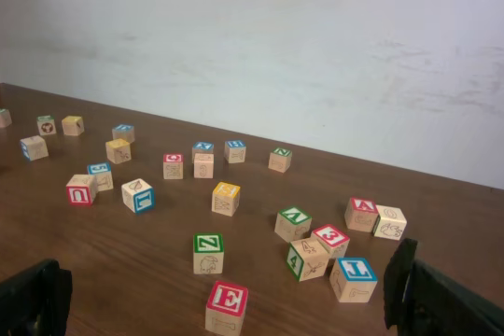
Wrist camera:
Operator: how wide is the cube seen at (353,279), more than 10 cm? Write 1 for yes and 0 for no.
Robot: 0
